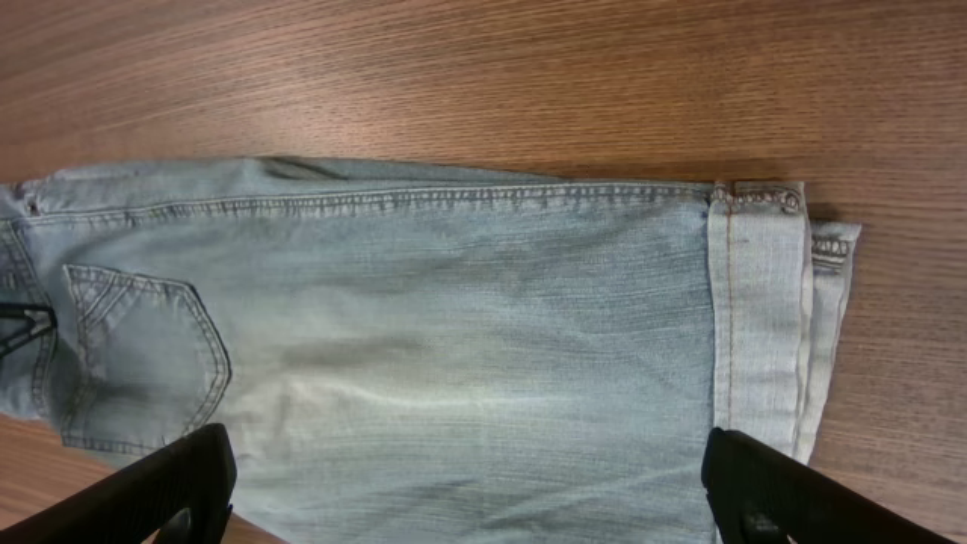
How far are the tips of the gripper jaws from the stitched back pocket?
A) 0.572 m
B) 0.116 m
C) 0.198 m
D) 0.336 m
D
